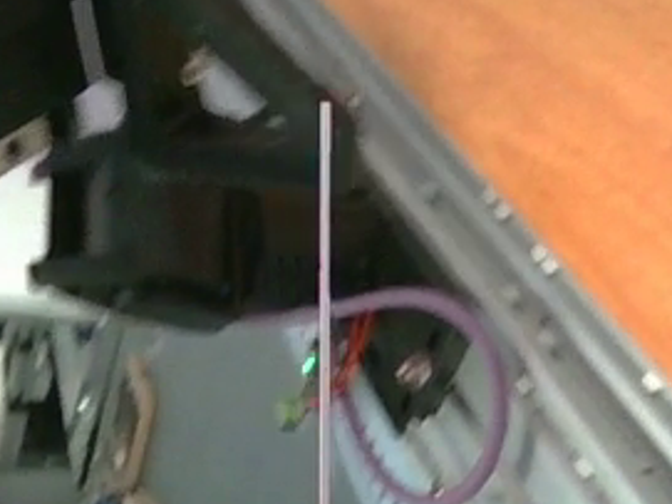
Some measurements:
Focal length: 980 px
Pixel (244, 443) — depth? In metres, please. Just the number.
0.609
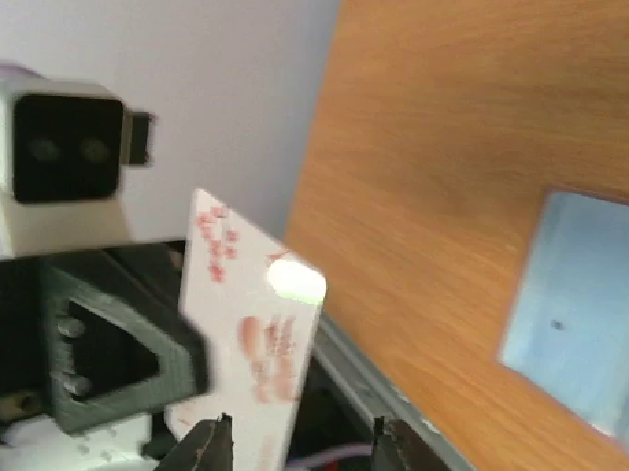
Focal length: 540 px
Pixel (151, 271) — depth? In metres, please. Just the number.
0.188
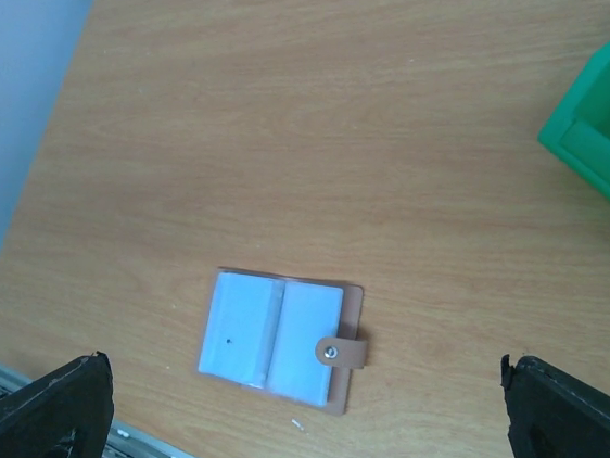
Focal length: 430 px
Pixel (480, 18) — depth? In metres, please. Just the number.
0.381
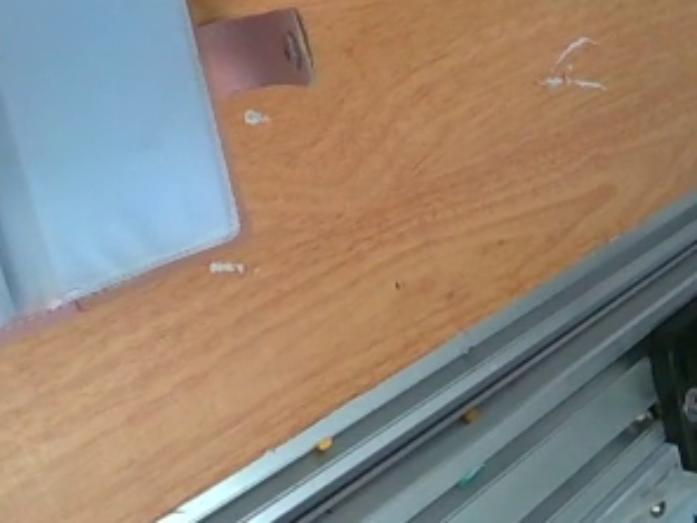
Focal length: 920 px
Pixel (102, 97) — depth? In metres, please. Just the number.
0.219
